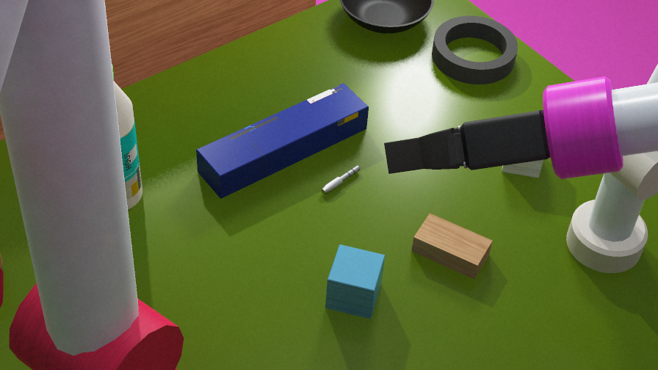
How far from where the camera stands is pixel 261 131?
1.19 m

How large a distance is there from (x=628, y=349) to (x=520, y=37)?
54.80 inches

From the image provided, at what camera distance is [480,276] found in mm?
1108

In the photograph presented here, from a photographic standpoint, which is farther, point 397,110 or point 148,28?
point 148,28

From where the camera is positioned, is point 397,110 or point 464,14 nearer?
point 397,110

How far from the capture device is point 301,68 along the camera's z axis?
1.32m

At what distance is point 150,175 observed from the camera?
1182 millimetres

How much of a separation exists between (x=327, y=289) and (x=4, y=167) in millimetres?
397

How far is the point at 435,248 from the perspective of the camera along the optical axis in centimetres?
110.4

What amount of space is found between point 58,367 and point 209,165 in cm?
33.7

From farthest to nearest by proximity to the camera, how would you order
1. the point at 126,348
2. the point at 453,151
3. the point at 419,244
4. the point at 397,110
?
the point at 397,110, the point at 419,244, the point at 126,348, the point at 453,151

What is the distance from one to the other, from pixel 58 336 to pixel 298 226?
349mm

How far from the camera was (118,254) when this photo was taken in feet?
2.62

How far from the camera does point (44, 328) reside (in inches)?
34.53

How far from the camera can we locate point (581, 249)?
1109 mm

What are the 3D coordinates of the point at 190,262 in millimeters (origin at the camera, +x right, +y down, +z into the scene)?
(-142, 79, 1103)

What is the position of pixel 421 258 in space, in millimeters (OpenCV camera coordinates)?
(97, 77, 1120)

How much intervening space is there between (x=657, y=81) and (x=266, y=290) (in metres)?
0.43

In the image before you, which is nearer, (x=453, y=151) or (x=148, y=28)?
(x=453, y=151)

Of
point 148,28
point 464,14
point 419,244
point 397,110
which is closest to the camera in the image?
point 419,244

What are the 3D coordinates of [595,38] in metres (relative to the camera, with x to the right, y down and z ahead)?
(0.586, -0.322, 2.365)

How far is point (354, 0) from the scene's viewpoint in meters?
1.39

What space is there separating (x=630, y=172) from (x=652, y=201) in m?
0.19
